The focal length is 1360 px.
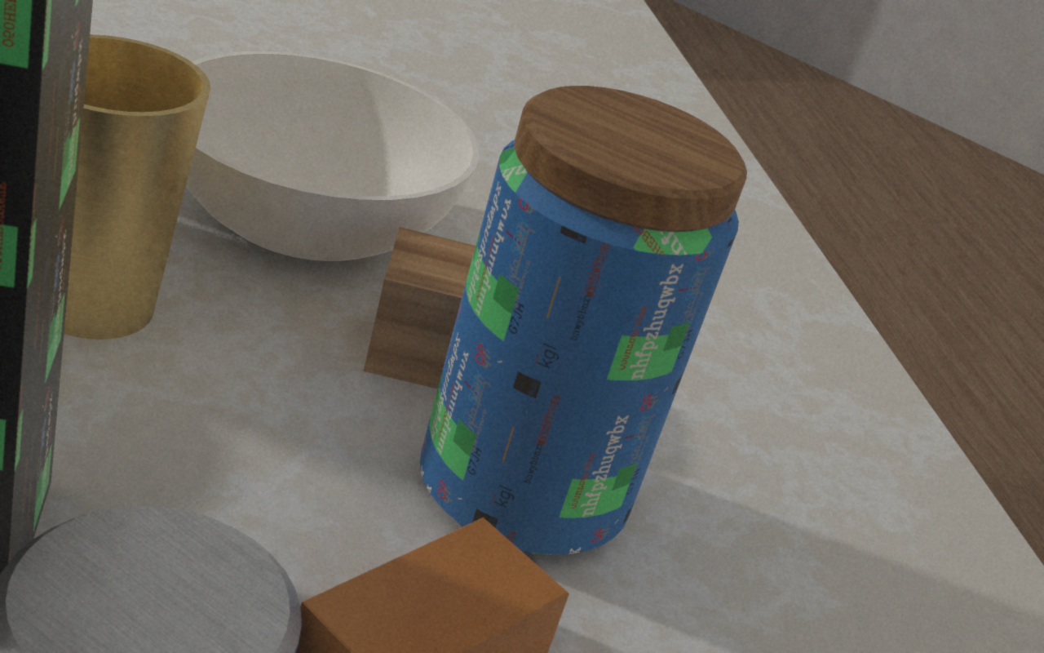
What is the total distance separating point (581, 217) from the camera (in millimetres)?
419

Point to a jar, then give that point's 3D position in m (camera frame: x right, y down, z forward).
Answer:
(579, 315), at (0.018, -0.003, 0.431)

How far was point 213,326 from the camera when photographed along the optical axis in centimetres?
56.0

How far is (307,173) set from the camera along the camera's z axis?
678 mm

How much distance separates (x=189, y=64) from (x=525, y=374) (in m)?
0.19

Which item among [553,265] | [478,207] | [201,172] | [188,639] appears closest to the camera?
[188,639]

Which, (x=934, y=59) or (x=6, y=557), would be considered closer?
(x=6, y=557)

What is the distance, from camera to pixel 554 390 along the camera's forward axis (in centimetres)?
44.6

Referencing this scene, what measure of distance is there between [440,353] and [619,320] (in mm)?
138

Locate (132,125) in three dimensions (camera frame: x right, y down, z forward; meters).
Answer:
(-0.136, -0.070, 0.476)

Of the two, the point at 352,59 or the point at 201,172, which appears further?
the point at 352,59

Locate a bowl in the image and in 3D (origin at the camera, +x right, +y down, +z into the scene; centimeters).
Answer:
[325, 151], at (-9.9, -8.8, 68.4)

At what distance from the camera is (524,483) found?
0.47 metres

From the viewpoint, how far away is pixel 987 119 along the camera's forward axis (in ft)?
9.37

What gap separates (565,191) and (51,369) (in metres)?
0.17

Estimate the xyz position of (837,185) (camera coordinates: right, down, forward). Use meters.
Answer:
(0.577, -0.258, 2.491)

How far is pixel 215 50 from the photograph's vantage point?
79.1 centimetres

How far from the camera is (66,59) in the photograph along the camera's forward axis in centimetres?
34.0

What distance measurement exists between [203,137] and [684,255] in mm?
308
